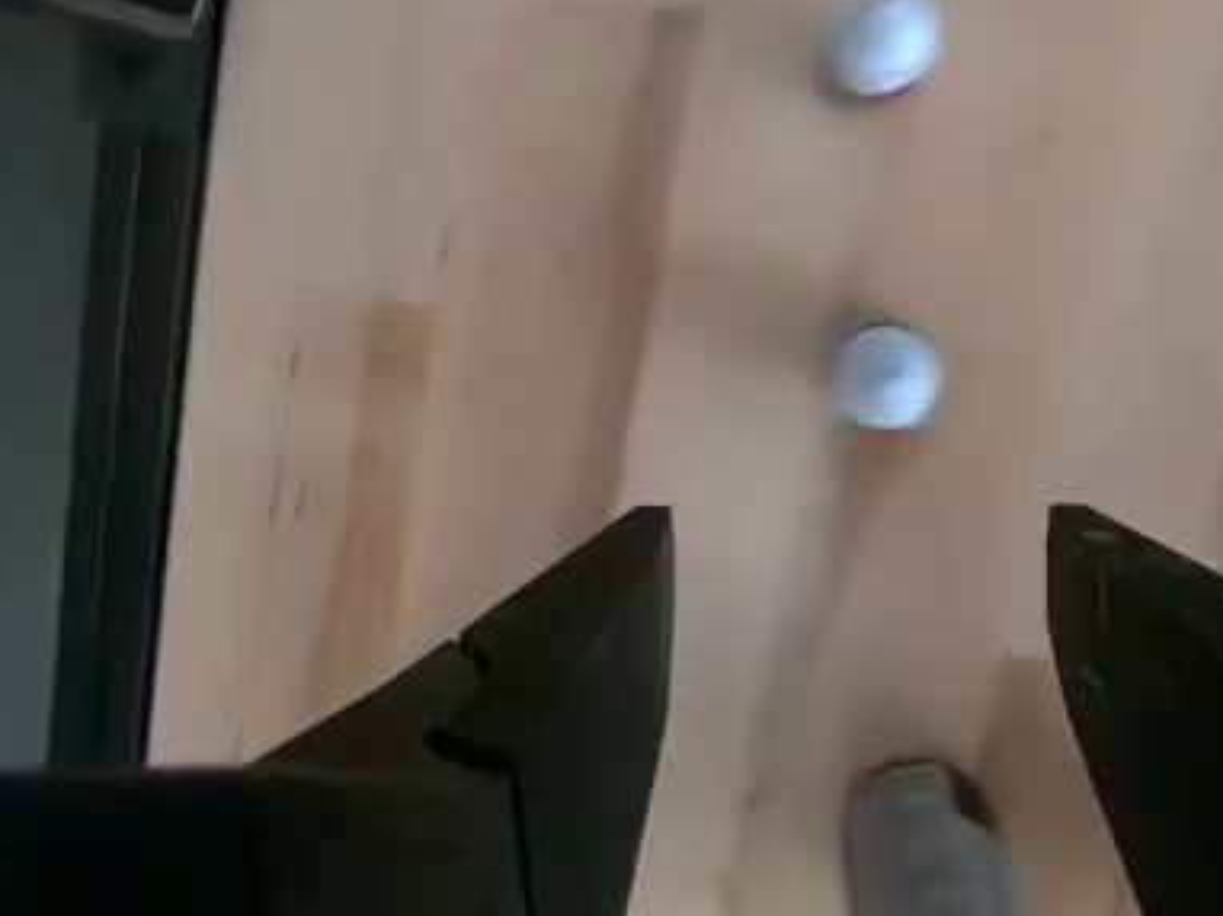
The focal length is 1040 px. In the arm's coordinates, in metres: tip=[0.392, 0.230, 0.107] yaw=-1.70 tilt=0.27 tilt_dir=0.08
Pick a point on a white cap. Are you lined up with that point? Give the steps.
White cap: pixel (888, 363)
Going straight down, the gripper lands at: (852, 408)
Gap right in the picture ~ 0.005 m
Gap up in the picture ~ 0.013 m
Picture right, in the arm's axes = (cos(yaw), sin(yaw)) = (cos(-1.70), sin(-1.70)) = (-0.129, -0.992)
Picture up, in the arm's axes = (-sin(yaw), cos(yaw)) = (0.992, -0.129)
Move = gap right * picture right + gap up * picture up = 0.005 * (-0.129, -0.992) + 0.013 * (0.992, -0.129) = (0.012, -0.007) m
New position = tip + move = (0.392, 0.230) + (0.012, -0.007) = (0.404, 0.223) m
Length of the move = sqrt(0.012**2 + (-0.007)**2) = 0.014 m
Lined up (within 0.02 m)? 0.014 < 0.02, so yes
